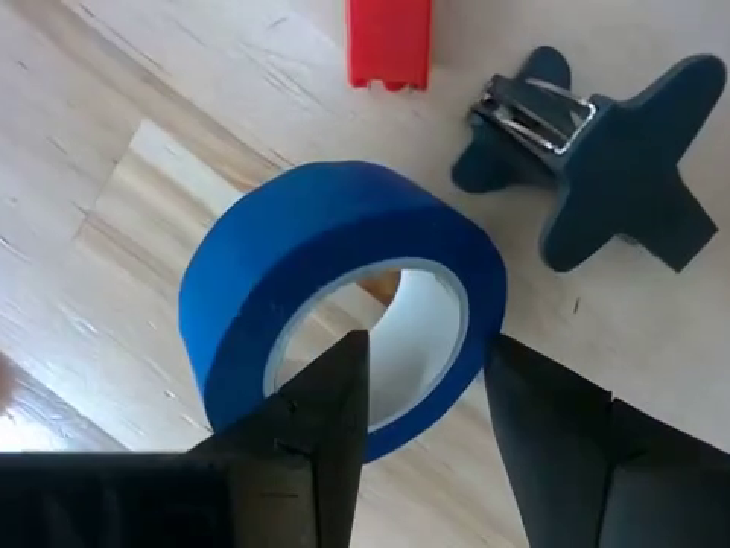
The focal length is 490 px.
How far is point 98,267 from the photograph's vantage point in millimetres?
143

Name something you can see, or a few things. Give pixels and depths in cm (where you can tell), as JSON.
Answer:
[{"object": "blue tape roll", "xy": [345, 291]}, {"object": "dark blue stapler remover", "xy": [613, 160], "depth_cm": 7.4}, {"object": "red stapler", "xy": [388, 43], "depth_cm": 10.2}]

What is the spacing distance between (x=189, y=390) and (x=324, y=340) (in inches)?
1.76

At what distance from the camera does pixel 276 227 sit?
3.36 inches

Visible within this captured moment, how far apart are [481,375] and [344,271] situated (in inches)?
2.51

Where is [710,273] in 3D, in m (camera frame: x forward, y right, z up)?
(0.115, 0.084, 0.000)

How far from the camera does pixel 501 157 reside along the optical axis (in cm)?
11.5

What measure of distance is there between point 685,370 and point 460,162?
7.8cm

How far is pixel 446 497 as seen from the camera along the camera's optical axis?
0.140 m

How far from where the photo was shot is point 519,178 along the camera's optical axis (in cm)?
11.6

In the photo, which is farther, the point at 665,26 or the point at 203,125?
the point at 203,125

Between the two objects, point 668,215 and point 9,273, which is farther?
point 9,273

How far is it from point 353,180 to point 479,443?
0.277ft

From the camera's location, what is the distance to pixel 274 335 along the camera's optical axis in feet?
0.286

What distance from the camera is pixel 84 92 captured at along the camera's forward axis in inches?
5.20

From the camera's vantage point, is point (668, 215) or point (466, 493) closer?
point (668, 215)

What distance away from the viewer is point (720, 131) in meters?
0.109

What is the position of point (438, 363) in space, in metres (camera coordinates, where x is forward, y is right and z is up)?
(0.110, 0.017, -0.020)
